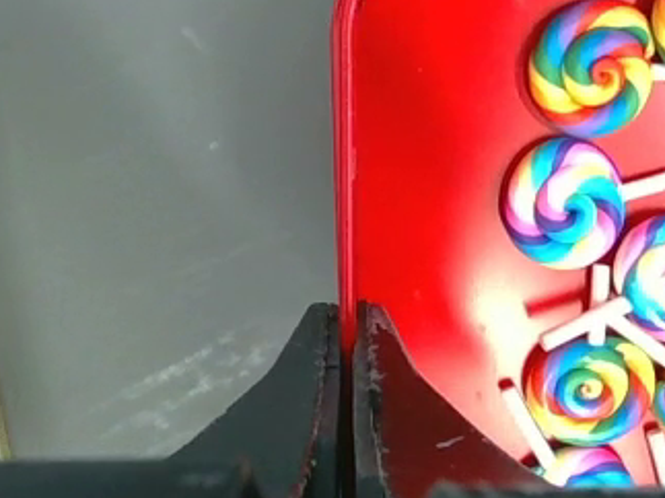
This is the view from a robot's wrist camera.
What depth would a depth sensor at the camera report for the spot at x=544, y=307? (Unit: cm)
Approx. 16.7 centimeters
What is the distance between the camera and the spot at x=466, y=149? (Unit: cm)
Approx. 15.9 centimeters
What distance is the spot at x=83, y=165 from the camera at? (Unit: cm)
Approx. 17.8 centimeters
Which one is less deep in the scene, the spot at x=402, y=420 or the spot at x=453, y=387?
The spot at x=402, y=420
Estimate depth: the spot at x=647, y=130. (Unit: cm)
Approx. 15.6 centimeters
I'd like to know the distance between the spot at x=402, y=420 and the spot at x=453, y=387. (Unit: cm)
Approx. 8.2 centimeters
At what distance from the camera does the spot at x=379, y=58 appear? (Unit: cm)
Approx. 15.3 centimeters
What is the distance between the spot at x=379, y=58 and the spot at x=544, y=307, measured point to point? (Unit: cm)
Approx. 6.1 centimeters
